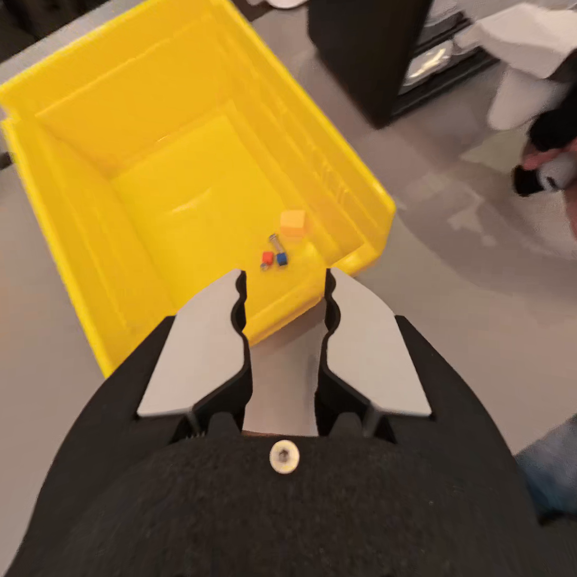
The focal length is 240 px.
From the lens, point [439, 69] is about 26.2 cm away.
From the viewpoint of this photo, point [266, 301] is 25.3 cm away.
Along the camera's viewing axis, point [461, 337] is 23.1 cm out.
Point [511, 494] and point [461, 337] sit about 22.1 cm from each other.
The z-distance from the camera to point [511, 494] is 4.7 cm.
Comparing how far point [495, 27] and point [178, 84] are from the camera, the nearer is point [495, 27].
